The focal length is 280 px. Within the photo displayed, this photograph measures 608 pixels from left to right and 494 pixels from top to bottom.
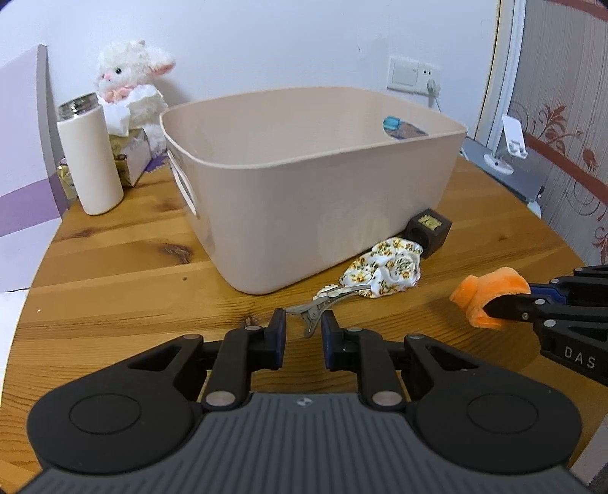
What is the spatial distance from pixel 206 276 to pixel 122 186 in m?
0.244

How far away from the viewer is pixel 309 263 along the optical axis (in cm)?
21.9

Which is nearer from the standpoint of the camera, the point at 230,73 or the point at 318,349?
the point at 318,349

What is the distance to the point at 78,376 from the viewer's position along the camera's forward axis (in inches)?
5.88

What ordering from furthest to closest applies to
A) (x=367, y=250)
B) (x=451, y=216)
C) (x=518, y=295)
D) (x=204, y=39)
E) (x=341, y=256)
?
(x=204, y=39) → (x=451, y=216) → (x=367, y=250) → (x=341, y=256) → (x=518, y=295)

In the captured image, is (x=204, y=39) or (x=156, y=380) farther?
(x=204, y=39)

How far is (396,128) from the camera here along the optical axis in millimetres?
354

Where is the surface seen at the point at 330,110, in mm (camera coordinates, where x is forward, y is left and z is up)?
(371, -36, 197)

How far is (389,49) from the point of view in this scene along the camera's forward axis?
0.541 metres

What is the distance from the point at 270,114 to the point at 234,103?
0.052m

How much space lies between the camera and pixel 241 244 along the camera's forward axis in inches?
6.93

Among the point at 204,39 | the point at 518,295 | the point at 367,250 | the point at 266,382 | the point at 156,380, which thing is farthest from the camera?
the point at 204,39

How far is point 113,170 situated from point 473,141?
2.995 feet

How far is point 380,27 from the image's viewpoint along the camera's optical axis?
49.7 cm

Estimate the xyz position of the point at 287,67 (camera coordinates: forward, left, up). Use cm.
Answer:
(51.9, 3.9, 38.8)

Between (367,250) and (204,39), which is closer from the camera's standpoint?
(367,250)

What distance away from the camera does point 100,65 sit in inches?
12.24

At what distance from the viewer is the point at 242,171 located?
137 millimetres

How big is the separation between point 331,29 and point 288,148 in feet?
1.199

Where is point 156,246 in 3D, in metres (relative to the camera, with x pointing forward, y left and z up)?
(0.265, 0.153, 0.001)

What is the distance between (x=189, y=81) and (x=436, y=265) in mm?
557

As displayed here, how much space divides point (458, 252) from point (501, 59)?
810 millimetres

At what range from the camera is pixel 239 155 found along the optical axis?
33.4cm
